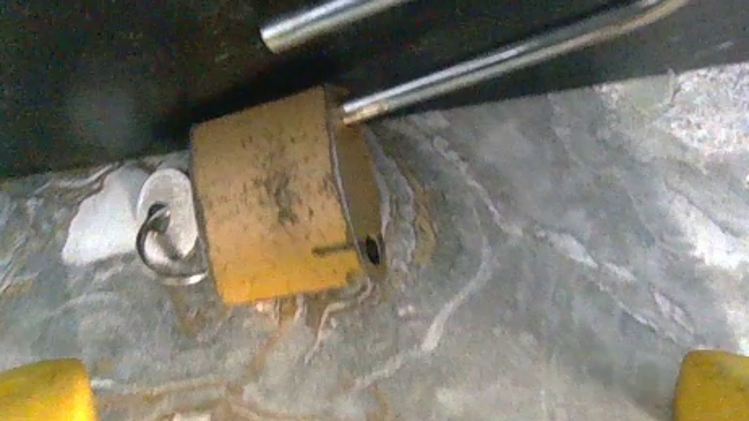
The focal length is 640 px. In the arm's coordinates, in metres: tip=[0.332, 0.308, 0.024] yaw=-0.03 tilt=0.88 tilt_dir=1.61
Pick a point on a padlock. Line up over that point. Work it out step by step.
Padlock: pixel (282, 196)
Spot straight below the gripper: (388, 391)
Offset right in the image ≈ -0.013 m
Offset up in the image ≈ 0.026 m
Image right, in the arm's axes = (cos(yaw), sin(yaw)) = (cos(-0.03), sin(-0.03)) = (1.000, -0.030)
Image up, in the arm's axes = (-sin(yaw), cos(yaw)) = (0.030, 1.000)
Move = offset right × image right + offset up × image up = -0.013 × (1.000, -0.030) + 0.026 × (0.030, 1.000) = (-0.012, 0.026) m
Target = tip + move = (0.332, 0.308) + (-0.012, 0.026) = (0.320, 0.334) m
Length of the move = √((-0.012)² + 0.026²) = 0.029 m
Already lined up (within 0.02 m)? 0.029 ≥ 0.02, so no
